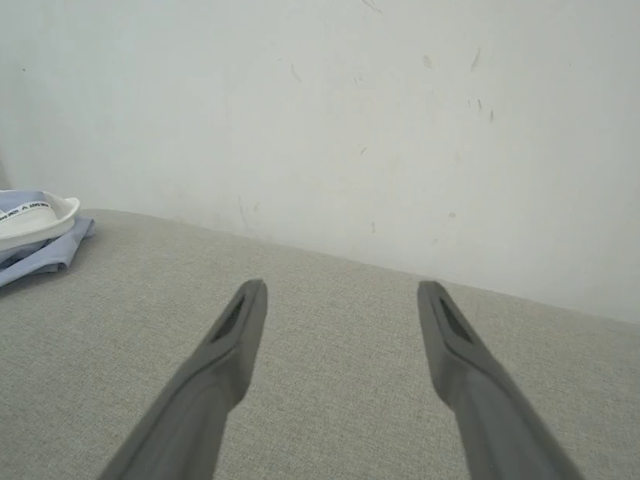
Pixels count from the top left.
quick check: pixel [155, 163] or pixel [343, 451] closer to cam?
Pixel [343, 451]
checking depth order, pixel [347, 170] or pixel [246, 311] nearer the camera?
Pixel [246, 311]
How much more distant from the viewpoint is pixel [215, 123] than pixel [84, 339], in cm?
35.2 cm
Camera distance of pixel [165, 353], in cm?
32.4 cm
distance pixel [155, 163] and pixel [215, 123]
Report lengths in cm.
18.2 cm
